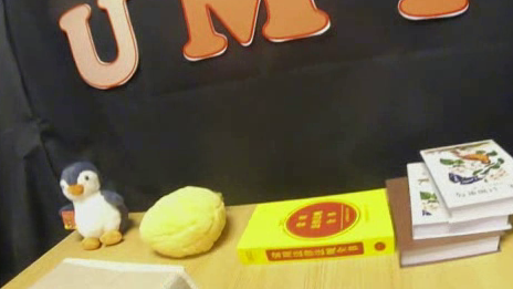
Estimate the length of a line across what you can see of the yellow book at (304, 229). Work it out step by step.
Actual size ≈ 25.6 cm
Endpoints: (240, 236), (390, 220)
Size in pixels = √((390 − 240)² + (236 − 220)²) = 151 px
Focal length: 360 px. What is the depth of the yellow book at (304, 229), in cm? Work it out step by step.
Distance from the camera = focal length × actual size / size in pixels = 360 × 25.6 / 151 = 61.0 cm
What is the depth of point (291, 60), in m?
0.79
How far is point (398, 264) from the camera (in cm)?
48.5
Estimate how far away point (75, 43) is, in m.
0.93
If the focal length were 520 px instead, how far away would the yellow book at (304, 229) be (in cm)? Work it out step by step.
Distance from the camera = focal length × actual size / size in pixels = 520 × 25.6 / 151 = 88.2 cm
